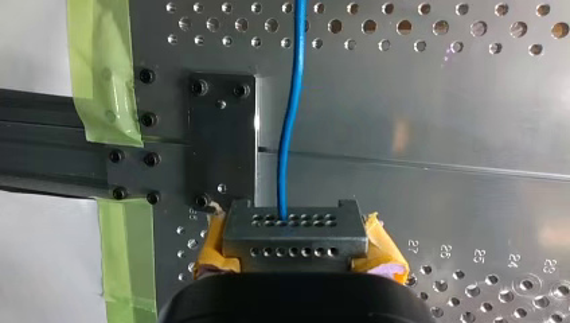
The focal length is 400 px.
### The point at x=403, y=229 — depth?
approx. 26.5 cm

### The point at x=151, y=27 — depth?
approx. 27.7 cm

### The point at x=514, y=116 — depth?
approx. 23.1 cm

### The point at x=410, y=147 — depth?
approx. 25.1 cm

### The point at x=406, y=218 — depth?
approx. 26.3 cm

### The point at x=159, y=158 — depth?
approx. 30.1 cm

